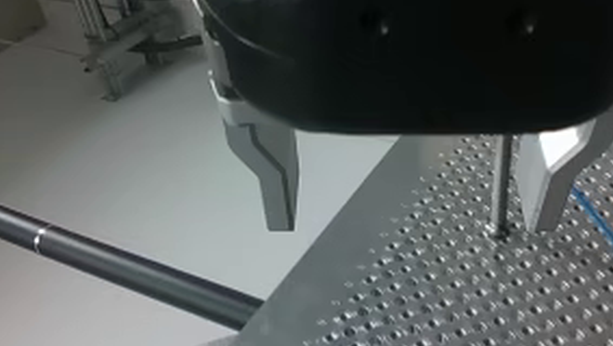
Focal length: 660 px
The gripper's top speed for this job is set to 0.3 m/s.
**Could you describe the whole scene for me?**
A dark gripper body with two grey fingers fills the top of the view, above a silver metal surface dotted with holes and a thin upright rod. A dark tube slants across the lower left over a pale floor. A metal frame stands in the background, and a bit of blue cable shows at the right.

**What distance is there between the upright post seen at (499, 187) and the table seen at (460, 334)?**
Roughly 115 millimetres.

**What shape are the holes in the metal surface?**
Round

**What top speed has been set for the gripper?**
0.3 m/s

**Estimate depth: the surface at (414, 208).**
Roughly 550 millimetres.

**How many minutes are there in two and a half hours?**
150 minutes

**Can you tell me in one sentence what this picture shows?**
A robot gripper with two open metal fingers hovers near a metal surface covered in rows of holes, with a pale floor beyond it.

